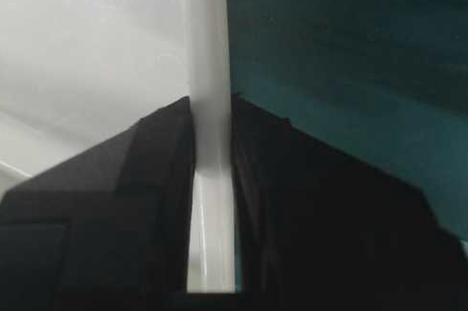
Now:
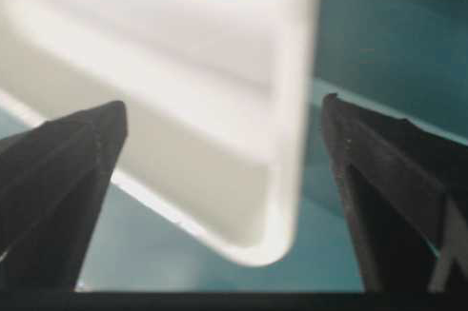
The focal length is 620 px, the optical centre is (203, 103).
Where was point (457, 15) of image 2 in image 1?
[359, 96]
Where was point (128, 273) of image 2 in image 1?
out of view
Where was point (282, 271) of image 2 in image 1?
out of view
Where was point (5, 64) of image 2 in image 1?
out of view
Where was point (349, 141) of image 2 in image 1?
on the gripper
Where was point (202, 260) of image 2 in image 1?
out of view
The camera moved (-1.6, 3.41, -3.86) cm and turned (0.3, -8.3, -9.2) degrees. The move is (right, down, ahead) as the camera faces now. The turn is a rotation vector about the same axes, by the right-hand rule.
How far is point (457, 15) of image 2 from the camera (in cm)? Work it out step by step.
Match in image 1: (359, 96)
Lens distortion: small
Without the rotation = (359, 96) rotated by (-0.3, 8.3, 9.2) degrees = (457, 133)
Parallax in y = 133 - 15 = 118 px
Pixels from centre = 133 - 103 = 30 px
Depth = (focal length * move down - pixels from centre * move ahead) / parallax = (620 * 3.41 - 30 * (-3.86)) / 118 = (2114.2 - (-115.8)) / 118 = 2230 / 118 = 18.9 cm
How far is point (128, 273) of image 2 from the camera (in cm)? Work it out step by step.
Match in image 1: out of view, so can't triangulate
Depth ≈ 42.6 cm
